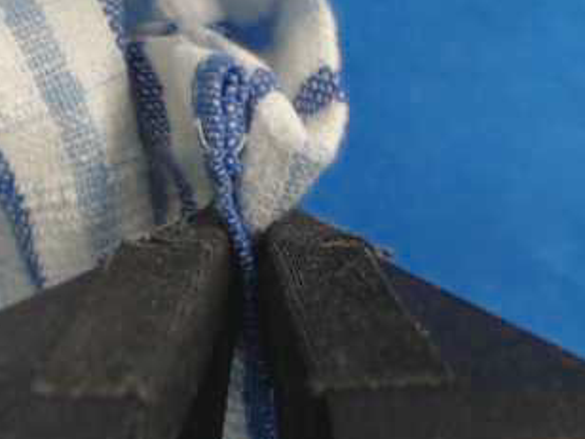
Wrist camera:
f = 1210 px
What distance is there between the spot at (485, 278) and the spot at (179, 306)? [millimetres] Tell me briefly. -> A string stretched from the spot at (485, 278) to the spot at (179, 306) would measure 187 mm.
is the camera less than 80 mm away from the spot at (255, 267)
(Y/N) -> N
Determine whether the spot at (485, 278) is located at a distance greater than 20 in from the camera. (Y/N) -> N
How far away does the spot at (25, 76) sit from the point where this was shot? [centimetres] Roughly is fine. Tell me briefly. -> Relative to the camera, the spot at (25, 76) sits at a depth of 15 cm.
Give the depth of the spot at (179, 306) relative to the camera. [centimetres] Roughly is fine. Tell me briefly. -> The estimated depth of the spot at (179, 306) from the camera is 11 cm.
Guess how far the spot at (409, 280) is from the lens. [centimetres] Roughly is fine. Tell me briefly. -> The distance from the camera to the spot at (409, 280) is 13 cm.
